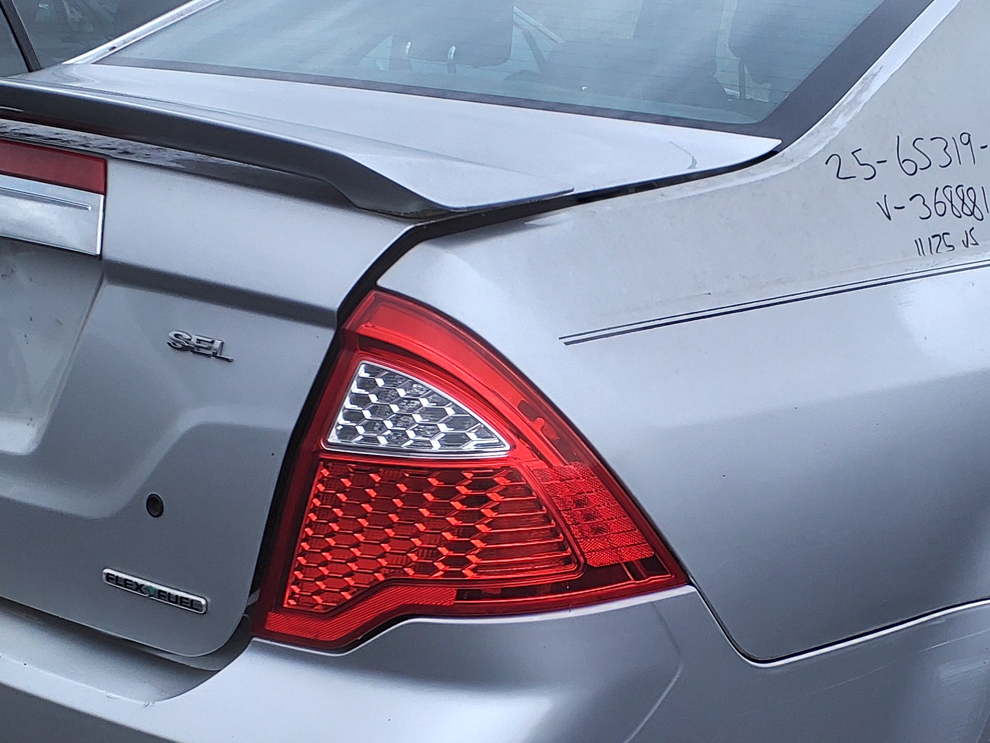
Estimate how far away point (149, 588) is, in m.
1.435
